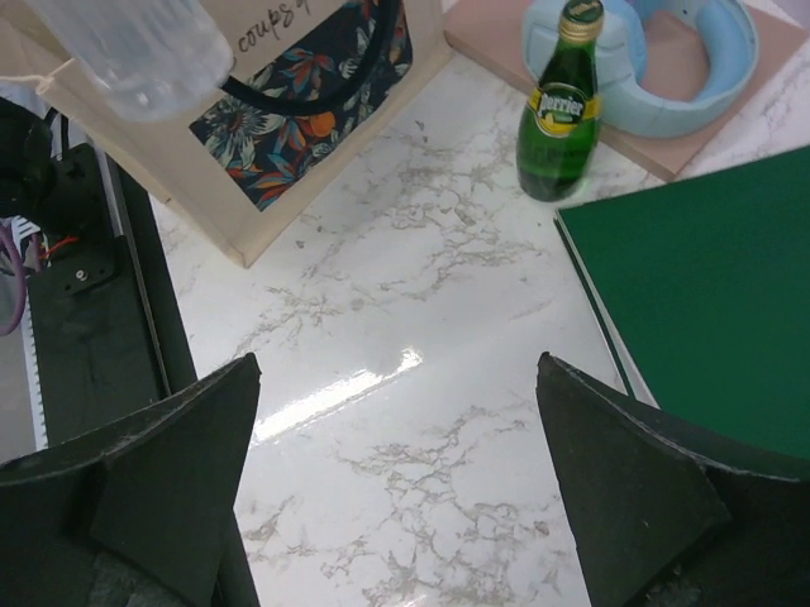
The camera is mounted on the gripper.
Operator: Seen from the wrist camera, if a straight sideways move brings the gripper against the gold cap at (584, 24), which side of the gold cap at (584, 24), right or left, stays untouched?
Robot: right
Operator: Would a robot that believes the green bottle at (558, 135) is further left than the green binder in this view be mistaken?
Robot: no
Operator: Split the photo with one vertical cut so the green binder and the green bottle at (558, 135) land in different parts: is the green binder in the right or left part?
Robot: right
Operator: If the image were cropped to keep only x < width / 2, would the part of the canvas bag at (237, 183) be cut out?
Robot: no
